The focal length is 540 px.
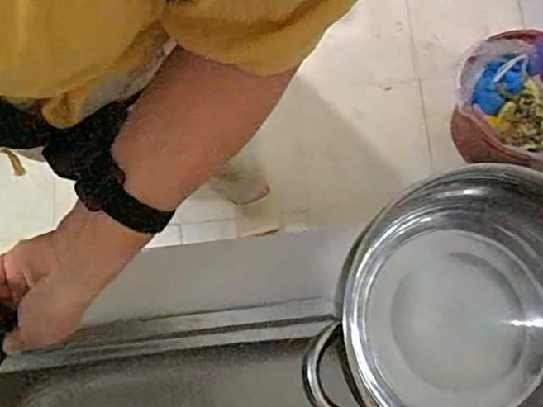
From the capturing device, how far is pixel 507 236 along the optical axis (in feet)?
1.614

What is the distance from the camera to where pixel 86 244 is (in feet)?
1.311

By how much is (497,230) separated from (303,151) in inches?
34.07

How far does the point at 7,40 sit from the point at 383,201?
108.5 centimetres

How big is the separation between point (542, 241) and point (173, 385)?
49.6 centimetres

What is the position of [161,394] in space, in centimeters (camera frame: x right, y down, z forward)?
(-14.0, 24.5, 73.5)

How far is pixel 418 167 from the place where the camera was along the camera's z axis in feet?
4.350

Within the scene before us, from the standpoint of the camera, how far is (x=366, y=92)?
54.51 inches

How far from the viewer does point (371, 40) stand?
1.355 metres

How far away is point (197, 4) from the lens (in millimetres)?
260

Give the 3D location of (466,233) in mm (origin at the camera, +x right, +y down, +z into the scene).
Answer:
(184, 27, 503)

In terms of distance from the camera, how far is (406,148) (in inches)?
52.80

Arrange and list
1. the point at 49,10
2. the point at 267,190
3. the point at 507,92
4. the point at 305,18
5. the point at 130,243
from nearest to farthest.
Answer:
the point at 49,10, the point at 305,18, the point at 130,243, the point at 507,92, the point at 267,190

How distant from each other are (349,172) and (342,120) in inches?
5.69

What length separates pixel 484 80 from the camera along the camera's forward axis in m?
1.115

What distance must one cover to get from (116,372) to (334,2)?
591mm

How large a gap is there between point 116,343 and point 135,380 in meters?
0.207

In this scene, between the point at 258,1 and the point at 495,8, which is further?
the point at 495,8

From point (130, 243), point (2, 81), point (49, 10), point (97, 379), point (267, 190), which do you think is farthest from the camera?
point (267, 190)

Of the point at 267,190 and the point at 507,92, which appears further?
the point at 267,190

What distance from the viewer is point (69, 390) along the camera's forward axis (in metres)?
0.702

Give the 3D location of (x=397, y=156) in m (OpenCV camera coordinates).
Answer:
(0.320, -0.121, 1.355)
